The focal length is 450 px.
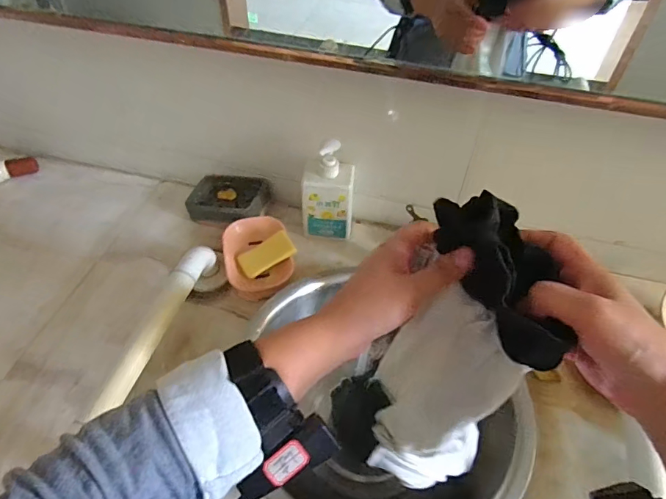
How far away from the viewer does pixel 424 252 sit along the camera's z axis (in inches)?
14.22

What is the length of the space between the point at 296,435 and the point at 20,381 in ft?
1.63

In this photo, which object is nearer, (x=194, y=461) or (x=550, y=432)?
(x=194, y=461)

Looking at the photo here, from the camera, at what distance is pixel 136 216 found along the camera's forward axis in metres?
0.81

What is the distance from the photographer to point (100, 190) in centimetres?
84.9

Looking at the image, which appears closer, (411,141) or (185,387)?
(185,387)

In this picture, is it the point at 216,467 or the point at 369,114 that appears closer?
the point at 216,467

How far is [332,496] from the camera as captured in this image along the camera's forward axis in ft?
2.04

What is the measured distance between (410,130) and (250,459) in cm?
87.8

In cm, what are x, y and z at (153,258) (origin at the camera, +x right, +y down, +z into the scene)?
(-29.4, 1.5, 73.8)

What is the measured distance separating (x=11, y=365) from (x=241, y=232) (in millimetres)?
362

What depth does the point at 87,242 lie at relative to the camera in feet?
2.53

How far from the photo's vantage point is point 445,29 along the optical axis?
2.396 ft

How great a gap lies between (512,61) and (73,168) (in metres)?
0.98

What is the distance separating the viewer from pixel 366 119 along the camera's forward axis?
1007 mm

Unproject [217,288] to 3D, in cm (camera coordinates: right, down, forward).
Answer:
(-17.7, 5.9, 69.2)

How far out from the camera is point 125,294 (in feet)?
2.23

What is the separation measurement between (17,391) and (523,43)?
117.9cm

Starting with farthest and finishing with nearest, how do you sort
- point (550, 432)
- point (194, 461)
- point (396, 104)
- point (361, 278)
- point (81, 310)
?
point (396, 104) > point (81, 310) > point (550, 432) > point (361, 278) > point (194, 461)

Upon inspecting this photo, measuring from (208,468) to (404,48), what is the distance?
39.57 inches

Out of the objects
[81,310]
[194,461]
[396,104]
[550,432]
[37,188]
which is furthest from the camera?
[396,104]

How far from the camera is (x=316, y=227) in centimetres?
74.1

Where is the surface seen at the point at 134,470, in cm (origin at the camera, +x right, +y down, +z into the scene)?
(-10.8, 12.0, 24.5)
